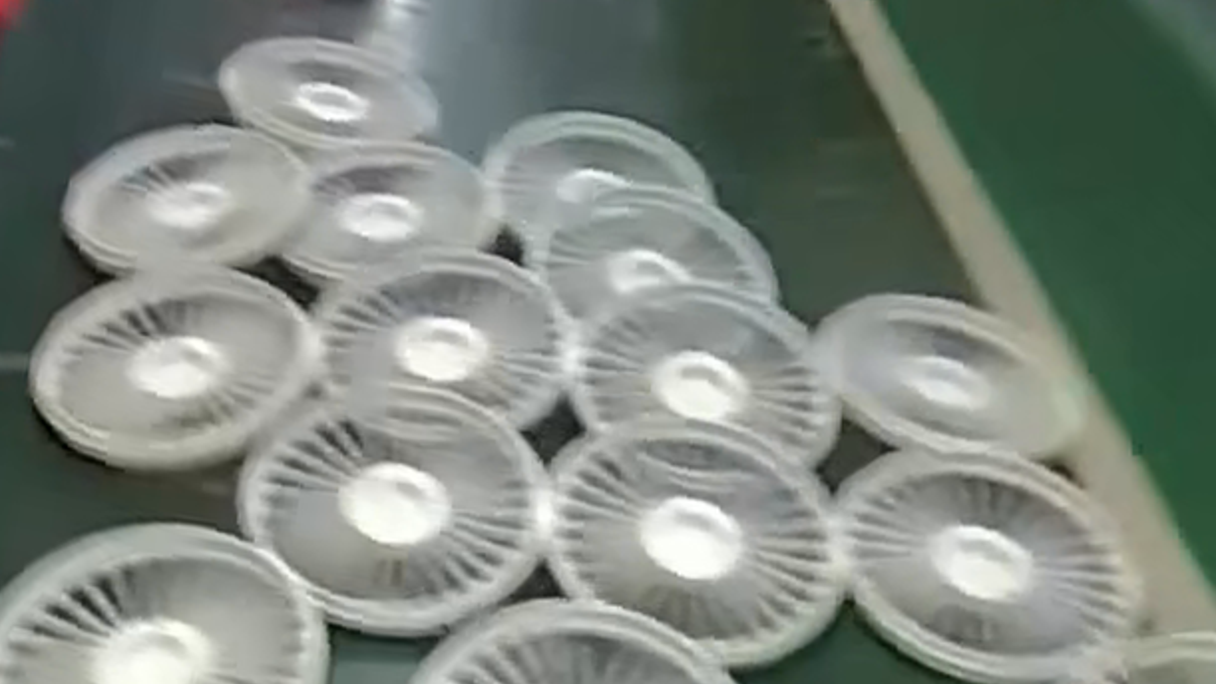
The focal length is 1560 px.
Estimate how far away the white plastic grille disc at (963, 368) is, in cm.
53.9
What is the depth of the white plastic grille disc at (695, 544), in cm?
47.5
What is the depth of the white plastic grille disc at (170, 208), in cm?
58.4
